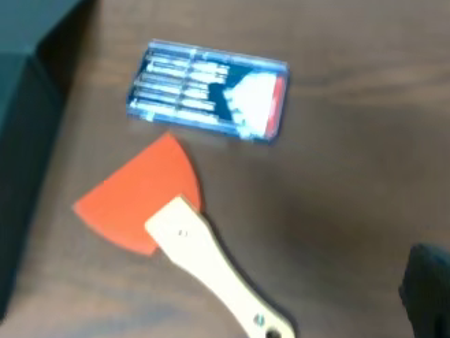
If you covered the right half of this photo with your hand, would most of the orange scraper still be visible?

Yes.

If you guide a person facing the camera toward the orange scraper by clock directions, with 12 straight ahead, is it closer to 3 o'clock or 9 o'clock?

3 o'clock.

